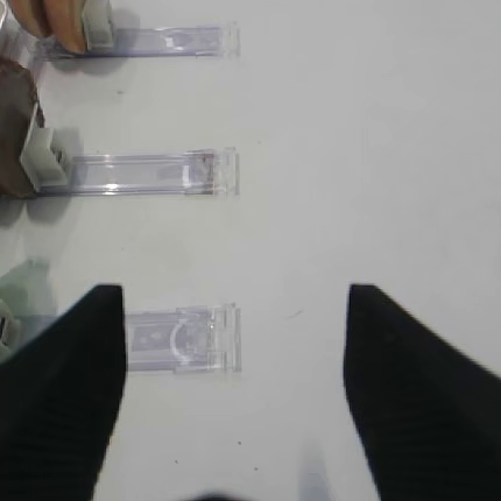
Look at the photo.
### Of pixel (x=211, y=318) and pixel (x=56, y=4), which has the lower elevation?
pixel (x=211, y=318)

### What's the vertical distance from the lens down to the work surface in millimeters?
approx. 315 millimetres

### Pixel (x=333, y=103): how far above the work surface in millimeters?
approx. 0 millimetres

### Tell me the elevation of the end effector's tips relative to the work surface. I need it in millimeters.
approx. 202 millimetres

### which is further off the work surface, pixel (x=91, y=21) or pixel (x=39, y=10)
pixel (x=39, y=10)

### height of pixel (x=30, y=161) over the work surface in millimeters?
approx. 33 millimetres

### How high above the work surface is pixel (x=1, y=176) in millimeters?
approx. 51 millimetres

